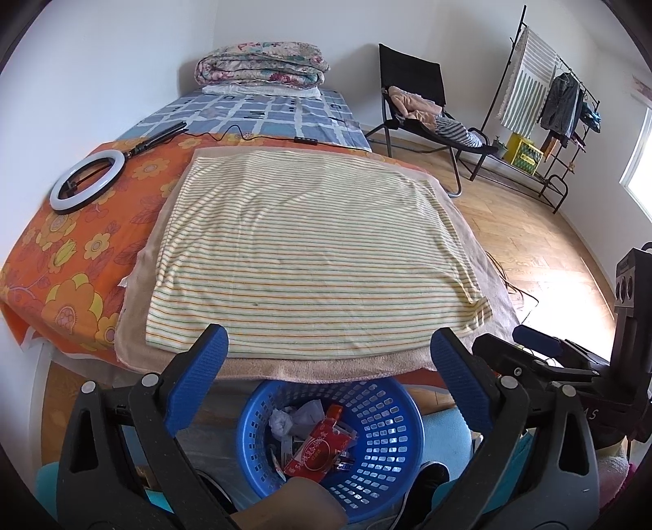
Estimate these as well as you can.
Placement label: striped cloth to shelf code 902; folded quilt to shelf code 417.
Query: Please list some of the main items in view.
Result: Ring light, striped cloth, basket, chair, clothes rack, folded bedding
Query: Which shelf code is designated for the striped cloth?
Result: The striped cloth is designated for shelf code 902.
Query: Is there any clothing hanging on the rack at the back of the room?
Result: Yes, there is.
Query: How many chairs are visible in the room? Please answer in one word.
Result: One
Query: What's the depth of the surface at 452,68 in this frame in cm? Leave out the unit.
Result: 137.5
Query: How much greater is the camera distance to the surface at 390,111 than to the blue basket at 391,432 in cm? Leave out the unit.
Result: 91.4
